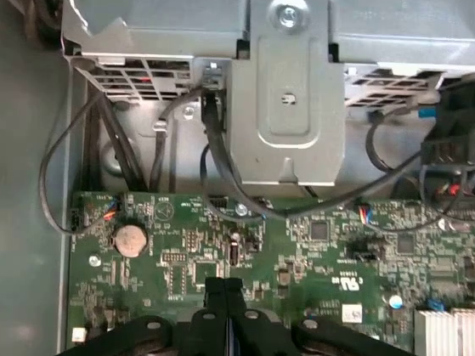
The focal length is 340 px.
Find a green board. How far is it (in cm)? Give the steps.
Location: (319, 264)
Edges: (69, 269), (462, 273)
Size in the image = √((462 − 69)² + (273 − 269)²) = 393 px
True size ≈ 25.9 cm
Depth = focal length × true size ÷ size in the image = 340 × 25.9 ÷ 393 = 22.4 cm
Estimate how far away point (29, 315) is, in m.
0.172
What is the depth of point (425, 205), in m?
0.220
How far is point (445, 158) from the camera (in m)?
0.164
